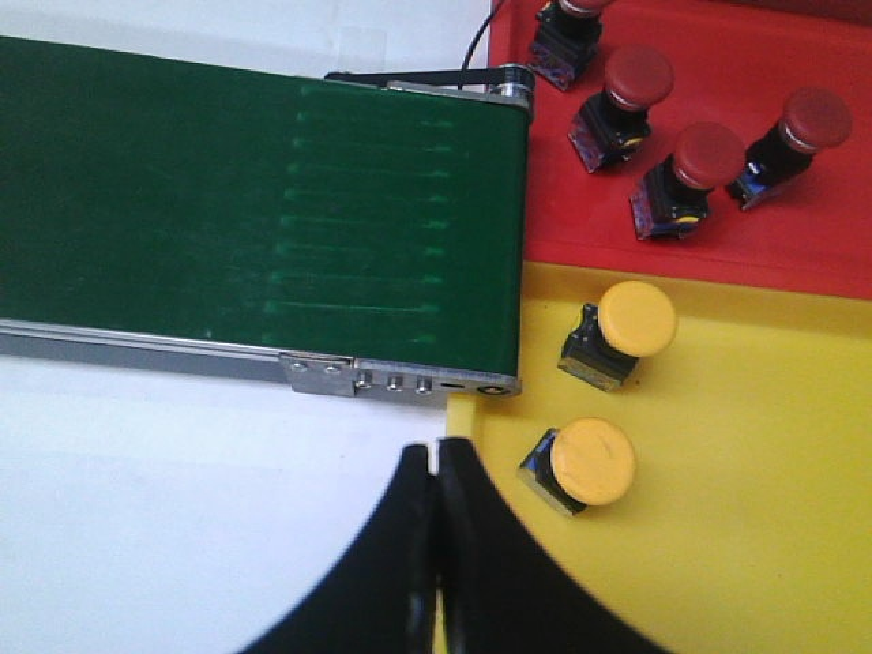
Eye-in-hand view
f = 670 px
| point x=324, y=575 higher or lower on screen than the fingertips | Lower. |
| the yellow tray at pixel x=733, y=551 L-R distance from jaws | 156 millimetres to the right. |
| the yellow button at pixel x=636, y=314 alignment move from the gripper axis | 93 millimetres to the right, 42 millimetres down. |
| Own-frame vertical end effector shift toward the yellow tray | Down. |
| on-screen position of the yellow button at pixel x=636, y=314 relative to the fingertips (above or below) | Above. |
